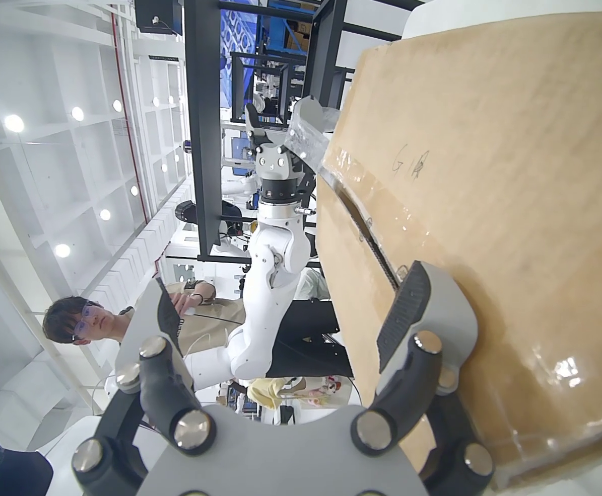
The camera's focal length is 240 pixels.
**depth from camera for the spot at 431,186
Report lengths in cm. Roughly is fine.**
approximately 12 centimetres

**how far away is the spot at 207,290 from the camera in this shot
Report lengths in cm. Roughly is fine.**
approximately 106 centimetres

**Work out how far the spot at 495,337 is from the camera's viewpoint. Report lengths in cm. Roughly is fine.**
approximately 8 centimetres

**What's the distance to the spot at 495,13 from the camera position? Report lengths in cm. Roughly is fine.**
approximately 26 centimetres

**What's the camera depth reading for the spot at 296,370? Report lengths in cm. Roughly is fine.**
approximately 98 centimetres

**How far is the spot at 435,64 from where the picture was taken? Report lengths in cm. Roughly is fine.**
approximately 12 centimetres

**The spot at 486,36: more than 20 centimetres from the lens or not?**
no

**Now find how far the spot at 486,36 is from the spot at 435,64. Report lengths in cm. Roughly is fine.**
approximately 3 centimetres

